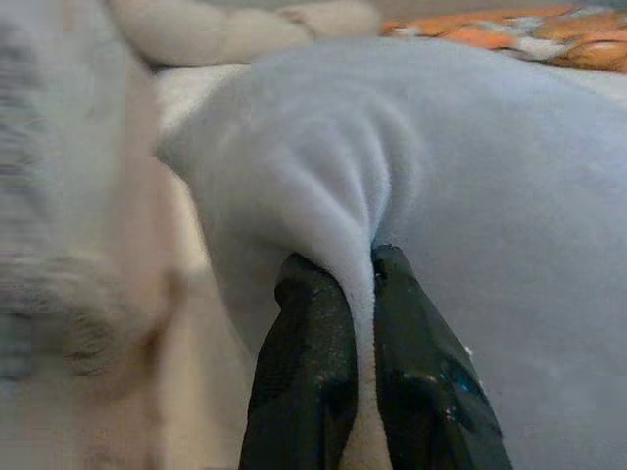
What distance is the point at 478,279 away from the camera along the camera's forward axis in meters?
0.100

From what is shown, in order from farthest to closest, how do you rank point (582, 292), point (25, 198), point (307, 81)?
1. point (25, 198)
2. point (307, 81)
3. point (582, 292)

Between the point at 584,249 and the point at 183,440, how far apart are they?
29.6 centimetres

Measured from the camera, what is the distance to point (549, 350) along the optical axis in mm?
91

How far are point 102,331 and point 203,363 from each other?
0.291ft

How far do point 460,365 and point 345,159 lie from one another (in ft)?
0.175

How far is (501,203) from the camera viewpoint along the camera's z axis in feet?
0.351

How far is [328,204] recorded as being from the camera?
0.085 meters

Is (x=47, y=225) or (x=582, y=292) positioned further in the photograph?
(x=47, y=225)

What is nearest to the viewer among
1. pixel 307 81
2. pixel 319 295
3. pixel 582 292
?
pixel 319 295

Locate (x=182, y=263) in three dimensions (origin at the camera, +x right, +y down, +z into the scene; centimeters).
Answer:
(-14.7, 2.6, 44.7)

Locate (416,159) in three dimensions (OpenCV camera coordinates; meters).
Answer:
(0.028, -0.022, 0.109)

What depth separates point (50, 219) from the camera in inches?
11.39

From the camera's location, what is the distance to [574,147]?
11.8 centimetres

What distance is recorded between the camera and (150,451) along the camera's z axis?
0.292 metres

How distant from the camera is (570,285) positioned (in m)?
0.097

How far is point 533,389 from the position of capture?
8.7cm

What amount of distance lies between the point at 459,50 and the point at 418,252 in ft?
0.317

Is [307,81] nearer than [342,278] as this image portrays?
No

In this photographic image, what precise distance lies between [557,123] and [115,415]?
301 mm

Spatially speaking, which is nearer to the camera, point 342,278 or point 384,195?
point 342,278

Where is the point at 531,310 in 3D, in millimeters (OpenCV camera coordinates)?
(52, 17, 96)

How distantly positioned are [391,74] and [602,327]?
0.099m
